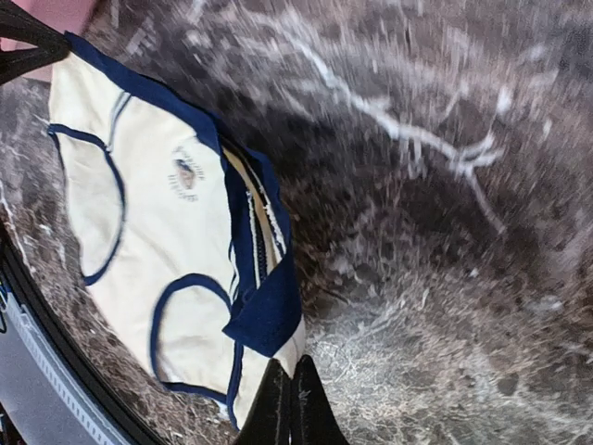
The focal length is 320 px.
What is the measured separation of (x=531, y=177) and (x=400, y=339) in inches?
4.75

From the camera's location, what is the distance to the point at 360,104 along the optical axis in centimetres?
17.4

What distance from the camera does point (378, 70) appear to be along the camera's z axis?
169mm

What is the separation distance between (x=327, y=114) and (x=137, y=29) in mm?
211

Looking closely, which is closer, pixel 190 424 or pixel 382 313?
pixel 382 313

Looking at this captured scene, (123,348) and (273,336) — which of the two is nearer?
(273,336)

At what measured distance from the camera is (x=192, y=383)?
0.221 m

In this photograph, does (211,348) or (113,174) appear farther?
(113,174)

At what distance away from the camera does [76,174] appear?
256 millimetres

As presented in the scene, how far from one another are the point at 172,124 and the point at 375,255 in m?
0.154

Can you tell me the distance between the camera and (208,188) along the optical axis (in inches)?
7.79

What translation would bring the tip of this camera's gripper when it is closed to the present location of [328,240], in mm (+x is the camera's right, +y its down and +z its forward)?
(23, -41, 90)

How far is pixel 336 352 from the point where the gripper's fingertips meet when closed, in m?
0.098

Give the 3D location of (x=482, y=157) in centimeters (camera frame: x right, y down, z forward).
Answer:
(10.8, -3.6, 15.1)

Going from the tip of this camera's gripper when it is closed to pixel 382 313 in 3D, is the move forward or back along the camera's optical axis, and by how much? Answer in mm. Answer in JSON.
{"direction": "forward", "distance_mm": 80}

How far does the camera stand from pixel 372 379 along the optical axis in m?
0.175

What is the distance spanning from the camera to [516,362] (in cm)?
14.4

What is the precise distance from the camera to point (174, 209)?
8.35 inches

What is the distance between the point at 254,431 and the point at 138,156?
21.1cm

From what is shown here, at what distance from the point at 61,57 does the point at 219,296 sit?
0.212 m

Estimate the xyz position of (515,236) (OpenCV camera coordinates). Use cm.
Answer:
(12.7, 0.8, 14.5)

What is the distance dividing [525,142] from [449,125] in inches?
1.87

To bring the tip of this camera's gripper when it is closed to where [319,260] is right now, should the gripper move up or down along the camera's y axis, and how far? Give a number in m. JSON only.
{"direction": "up", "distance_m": 0.029}

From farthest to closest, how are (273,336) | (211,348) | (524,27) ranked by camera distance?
1. (211,348)
2. (524,27)
3. (273,336)

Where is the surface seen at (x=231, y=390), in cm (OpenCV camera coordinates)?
(-4.1, 12.2, 20.7)

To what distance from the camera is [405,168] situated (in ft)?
0.547

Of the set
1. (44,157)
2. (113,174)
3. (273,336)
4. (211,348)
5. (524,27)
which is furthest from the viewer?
(44,157)
